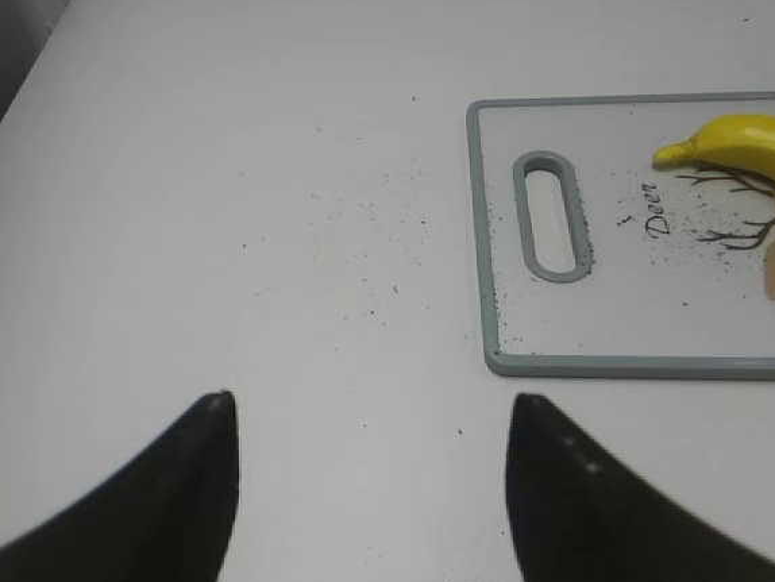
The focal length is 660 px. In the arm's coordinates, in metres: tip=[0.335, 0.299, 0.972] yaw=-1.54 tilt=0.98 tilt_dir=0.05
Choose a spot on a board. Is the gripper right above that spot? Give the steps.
Board: at (492, 234)
Spot straight below the gripper: below the image
Error right in the image ≈ 0.075 m
Error up in the image ≈ 0.222 m
Image right, in the arm's axes = (cos(yaw), sin(yaw)) = (cos(-1.54), sin(-1.54)) = (0.031, -1.000)
Image up, in the arm's axes = (-sin(yaw), cos(yaw)) = (1.000, 0.031)
Move = error right × image right + error up × image up = 0.075 × (0.031, -1.000) + 0.222 × (1.000, 0.031) = (0.224, -0.068) m
New position = tip + move = (0.335, 0.299) + (0.224, -0.068) = (0.559, 0.231) m
Distance to move = √(0.224² + (-0.068)²) = 0.234 m
Lined up (within 0.02 m)? 0.234 ≥ 0.02, so no
